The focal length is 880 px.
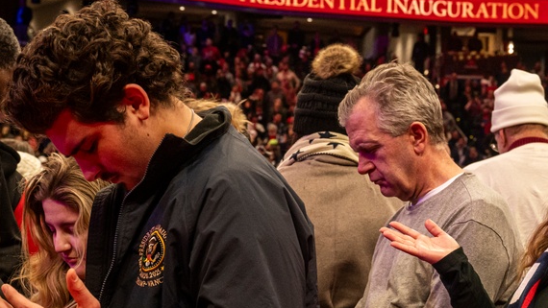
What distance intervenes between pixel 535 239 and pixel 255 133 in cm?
1228

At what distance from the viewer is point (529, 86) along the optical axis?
141 inches

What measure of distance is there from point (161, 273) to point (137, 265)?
9 cm

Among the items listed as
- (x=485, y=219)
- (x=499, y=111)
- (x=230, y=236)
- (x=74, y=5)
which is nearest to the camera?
(x=230, y=236)

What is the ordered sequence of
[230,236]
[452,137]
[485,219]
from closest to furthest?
[230,236] → [485,219] → [452,137]

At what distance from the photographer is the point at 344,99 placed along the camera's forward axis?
265 cm

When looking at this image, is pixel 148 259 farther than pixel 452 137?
No

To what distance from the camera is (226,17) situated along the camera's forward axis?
2198cm

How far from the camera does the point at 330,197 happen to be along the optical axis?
297cm

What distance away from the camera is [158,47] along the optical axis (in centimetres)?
169

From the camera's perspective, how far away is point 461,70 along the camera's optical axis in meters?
18.8

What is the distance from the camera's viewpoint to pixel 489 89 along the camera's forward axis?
17893 millimetres

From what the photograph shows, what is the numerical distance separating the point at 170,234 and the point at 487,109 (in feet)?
54.2

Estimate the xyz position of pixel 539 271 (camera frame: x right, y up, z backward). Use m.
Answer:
(0.66, -0.29, -2.16)

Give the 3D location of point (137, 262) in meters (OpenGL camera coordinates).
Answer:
(-0.25, -0.20, -1.62)

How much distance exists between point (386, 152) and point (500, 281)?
0.48 metres

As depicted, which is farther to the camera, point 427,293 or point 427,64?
point 427,64

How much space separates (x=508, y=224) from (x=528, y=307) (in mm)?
357

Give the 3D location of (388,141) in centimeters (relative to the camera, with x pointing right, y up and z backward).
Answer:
(32, 4, -248)

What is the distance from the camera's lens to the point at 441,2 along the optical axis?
66.5 ft

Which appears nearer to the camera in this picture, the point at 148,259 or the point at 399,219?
the point at 148,259

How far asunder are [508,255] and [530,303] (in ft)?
0.99

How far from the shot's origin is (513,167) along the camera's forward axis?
3336 millimetres
